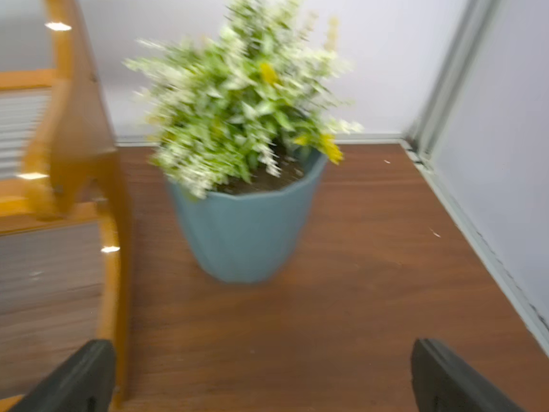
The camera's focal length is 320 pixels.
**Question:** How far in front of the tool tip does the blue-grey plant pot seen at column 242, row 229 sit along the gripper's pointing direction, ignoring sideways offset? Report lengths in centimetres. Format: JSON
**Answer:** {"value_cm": 13.8}

